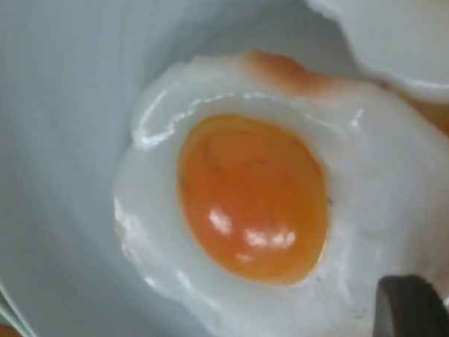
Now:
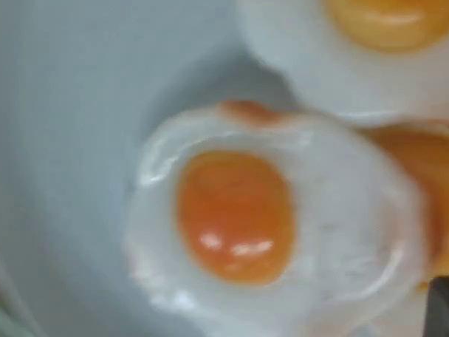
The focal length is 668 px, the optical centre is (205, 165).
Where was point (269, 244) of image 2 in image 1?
[293, 240]
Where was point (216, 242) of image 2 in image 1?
[226, 226]
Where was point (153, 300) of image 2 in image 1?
[147, 278]
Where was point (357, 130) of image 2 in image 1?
[427, 112]
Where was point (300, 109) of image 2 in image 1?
[354, 72]
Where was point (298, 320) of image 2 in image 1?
[324, 336]
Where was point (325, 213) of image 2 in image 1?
[372, 212]
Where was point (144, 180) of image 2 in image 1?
[142, 137]
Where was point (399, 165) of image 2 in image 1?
out of view
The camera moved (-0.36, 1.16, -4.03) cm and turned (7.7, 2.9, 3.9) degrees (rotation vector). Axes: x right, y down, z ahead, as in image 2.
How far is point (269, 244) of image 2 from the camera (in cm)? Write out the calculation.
Same point in image 1: (293, 240)
Lens distortion: small
Without the rotation = (293, 240) rotated by (-7.7, -2.9, -3.9) degrees = (269, 327)
Parallax in y = 327 - 244 = 83 px
Pixels from centre = 327 - 165 = 162 px
Depth = (focal length * move down - pixels from centre * move ahead) / parallax = (668 * 1.16 - 162 * (-4.03)) / 83 = (774.88 - (-652.86)) / 83 = 1427.74 / 83 = 17.2 cm
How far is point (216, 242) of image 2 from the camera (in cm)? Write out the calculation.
Same point in image 1: (226, 226)
Lens distortion: small
Without the rotation = (226, 226) rotated by (-7.7, -2.9, -3.9) degrees = (200, 318)
Parallax in y = 318 - 242 = 76 px
Pixels from centre = 318 - 165 = 153 px
Depth = (focal length * move down - pixels from centre * move ahead) / parallax = (668 * 1.16 - 153 * (-4.03)) / 76 = (774.88 - (-616.59)) / 76 = 1391.47 / 76 = 18.3 cm
